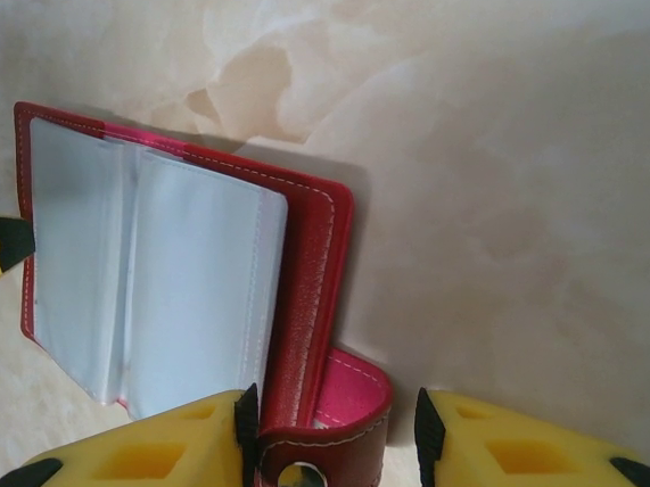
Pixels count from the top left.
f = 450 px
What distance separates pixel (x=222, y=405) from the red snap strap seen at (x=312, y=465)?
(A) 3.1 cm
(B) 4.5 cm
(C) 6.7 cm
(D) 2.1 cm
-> D
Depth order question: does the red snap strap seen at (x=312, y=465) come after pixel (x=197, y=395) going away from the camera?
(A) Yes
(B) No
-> B
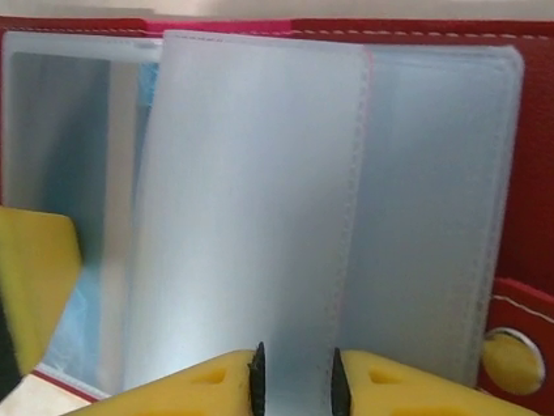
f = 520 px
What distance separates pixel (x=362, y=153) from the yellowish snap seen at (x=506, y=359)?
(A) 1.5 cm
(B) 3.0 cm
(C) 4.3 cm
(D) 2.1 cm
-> C
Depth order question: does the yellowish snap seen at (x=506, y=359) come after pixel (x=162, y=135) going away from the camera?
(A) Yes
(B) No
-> B
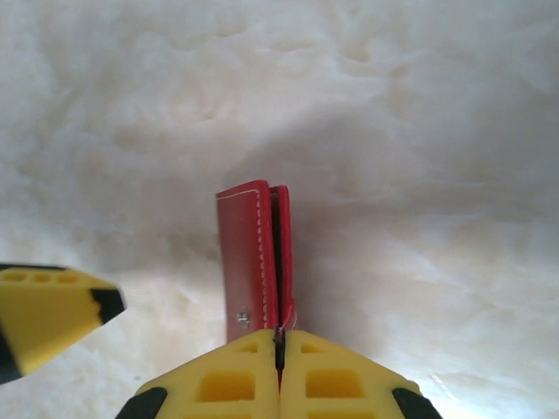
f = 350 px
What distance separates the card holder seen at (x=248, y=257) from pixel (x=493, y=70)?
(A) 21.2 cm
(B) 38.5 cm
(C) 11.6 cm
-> C
